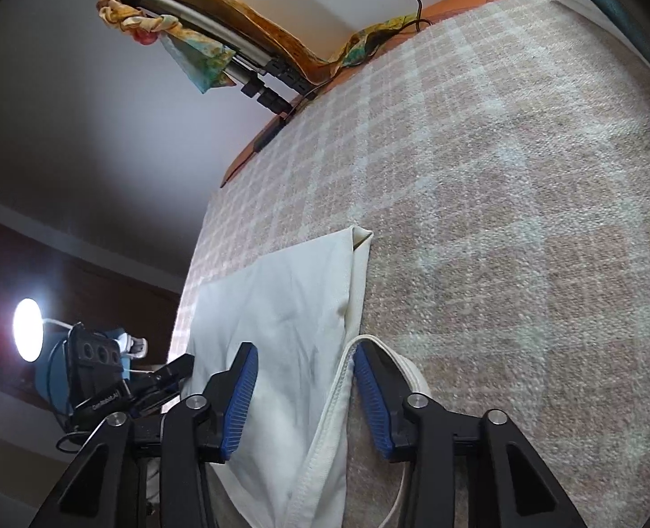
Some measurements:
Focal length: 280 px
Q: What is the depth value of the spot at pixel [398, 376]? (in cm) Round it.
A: ~9 centimetres
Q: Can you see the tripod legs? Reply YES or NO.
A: YES
